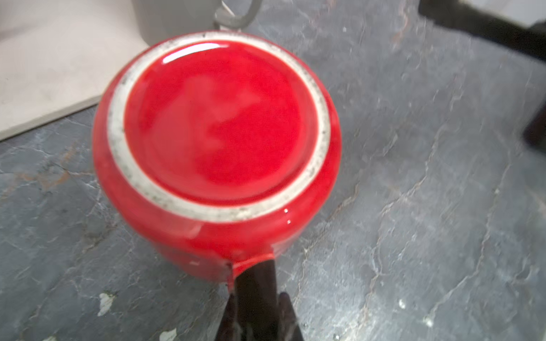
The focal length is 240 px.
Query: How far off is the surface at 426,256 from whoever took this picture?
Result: 0.196m.
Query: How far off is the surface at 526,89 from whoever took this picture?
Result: 0.340m.
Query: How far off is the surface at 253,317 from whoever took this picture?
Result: 0.072m.
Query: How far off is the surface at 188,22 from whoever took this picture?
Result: 0.193m.
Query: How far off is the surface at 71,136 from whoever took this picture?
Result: 0.167m.
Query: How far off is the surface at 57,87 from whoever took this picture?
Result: 0.177m.
